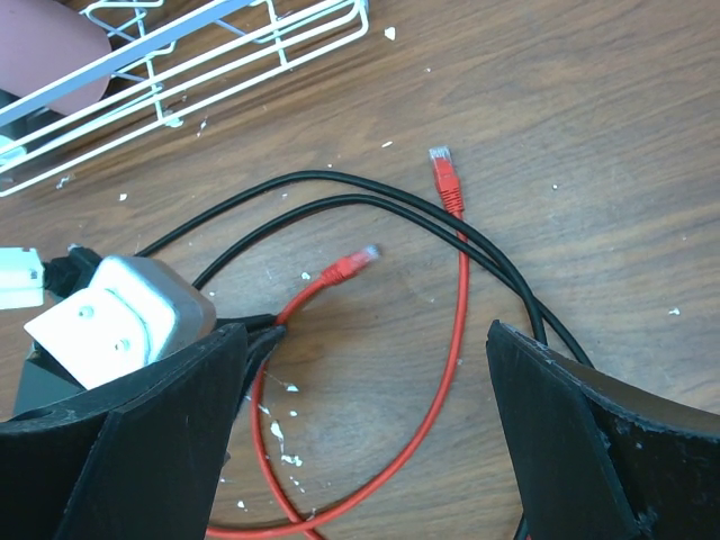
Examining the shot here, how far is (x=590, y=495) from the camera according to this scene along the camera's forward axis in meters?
0.079

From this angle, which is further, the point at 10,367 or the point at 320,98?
the point at 10,367

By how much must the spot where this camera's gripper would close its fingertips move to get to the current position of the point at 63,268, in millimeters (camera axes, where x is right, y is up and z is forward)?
(-112, 21, 13)

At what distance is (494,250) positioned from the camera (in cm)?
27.1

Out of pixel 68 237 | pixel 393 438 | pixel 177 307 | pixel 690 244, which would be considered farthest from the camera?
pixel 68 237

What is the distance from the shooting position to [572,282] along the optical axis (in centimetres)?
27.0

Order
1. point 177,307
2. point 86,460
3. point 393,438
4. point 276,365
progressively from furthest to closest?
point 276,365
point 393,438
point 177,307
point 86,460

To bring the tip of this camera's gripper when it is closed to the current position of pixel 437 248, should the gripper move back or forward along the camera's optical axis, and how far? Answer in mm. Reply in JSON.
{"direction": "forward", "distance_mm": 145}

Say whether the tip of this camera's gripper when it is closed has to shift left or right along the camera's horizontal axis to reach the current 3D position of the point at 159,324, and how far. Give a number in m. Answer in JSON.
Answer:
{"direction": "left", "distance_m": 0.071}

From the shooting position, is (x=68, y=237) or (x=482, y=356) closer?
(x=482, y=356)

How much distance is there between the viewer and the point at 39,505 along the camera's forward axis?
0.192 ft

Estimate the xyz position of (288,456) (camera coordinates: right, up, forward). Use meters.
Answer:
(-0.060, -0.133, 0.328)

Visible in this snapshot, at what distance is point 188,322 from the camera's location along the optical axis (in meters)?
0.160

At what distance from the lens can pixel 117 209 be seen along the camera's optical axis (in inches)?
14.71

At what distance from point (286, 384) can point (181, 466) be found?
234 mm

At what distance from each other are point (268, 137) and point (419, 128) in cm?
11.4

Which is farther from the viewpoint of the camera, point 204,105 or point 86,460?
point 204,105

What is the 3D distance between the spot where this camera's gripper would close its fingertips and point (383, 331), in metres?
0.158

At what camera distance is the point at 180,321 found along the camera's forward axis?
6.10 inches

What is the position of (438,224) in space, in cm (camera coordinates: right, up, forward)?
(4.6, 3.5, 29.3)

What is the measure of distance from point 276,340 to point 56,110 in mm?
254

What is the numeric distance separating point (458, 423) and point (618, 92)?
228mm

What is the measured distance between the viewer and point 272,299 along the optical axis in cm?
33.1

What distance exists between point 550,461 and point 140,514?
83 millimetres

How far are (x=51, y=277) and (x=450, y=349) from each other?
0.708ft

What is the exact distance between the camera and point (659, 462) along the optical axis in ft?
0.197

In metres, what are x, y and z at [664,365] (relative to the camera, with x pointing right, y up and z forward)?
(0.173, -0.051, 0.256)
